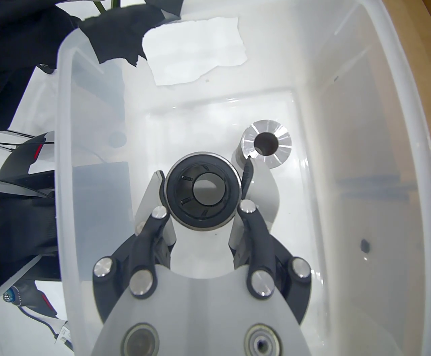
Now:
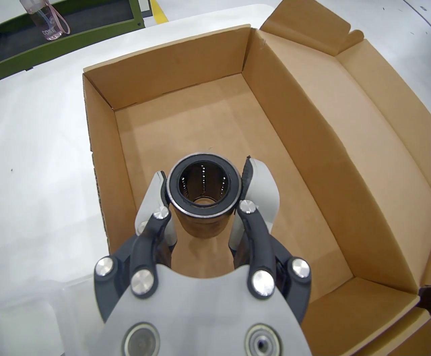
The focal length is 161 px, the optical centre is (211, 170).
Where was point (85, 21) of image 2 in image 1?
out of view
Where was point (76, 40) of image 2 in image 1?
out of view
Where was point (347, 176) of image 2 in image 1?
out of view
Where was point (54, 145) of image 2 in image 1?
out of view
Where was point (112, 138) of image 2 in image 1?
out of view
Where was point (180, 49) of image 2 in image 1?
out of view
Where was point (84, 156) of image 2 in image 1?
out of view
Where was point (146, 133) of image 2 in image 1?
out of view
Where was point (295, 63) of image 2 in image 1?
out of view
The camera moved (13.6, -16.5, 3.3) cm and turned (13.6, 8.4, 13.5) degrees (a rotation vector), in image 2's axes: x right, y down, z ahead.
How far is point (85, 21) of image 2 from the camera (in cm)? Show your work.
Same point in image 1: out of view, so can't triangulate
Depth by eye ≈ 59.1 cm
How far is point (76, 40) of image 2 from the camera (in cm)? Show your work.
Same point in image 1: out of view, so can't triangulate
Depth by eye ≈ 50.4 cm
